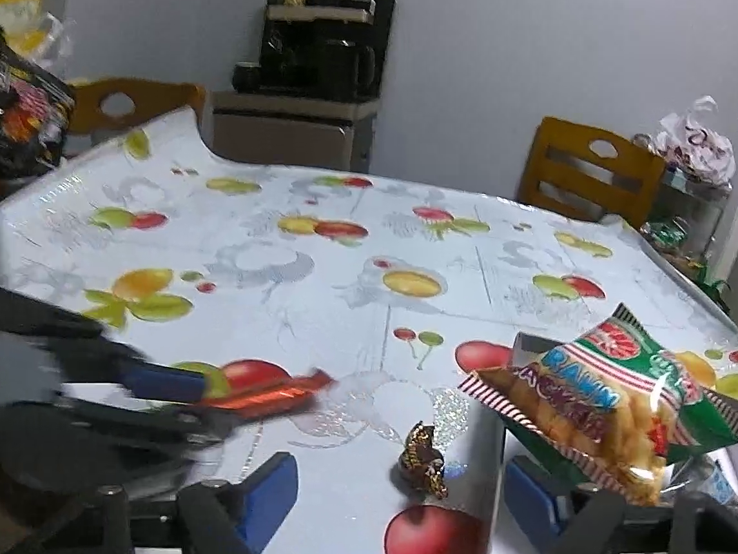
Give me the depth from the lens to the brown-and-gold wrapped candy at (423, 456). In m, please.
Around 0.241 m.
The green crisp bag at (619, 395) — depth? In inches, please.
Around 7.2 in.
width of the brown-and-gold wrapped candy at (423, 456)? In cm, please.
Around 2.3 cm.
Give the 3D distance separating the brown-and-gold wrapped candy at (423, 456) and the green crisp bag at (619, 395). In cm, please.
Around 10.4 cm.
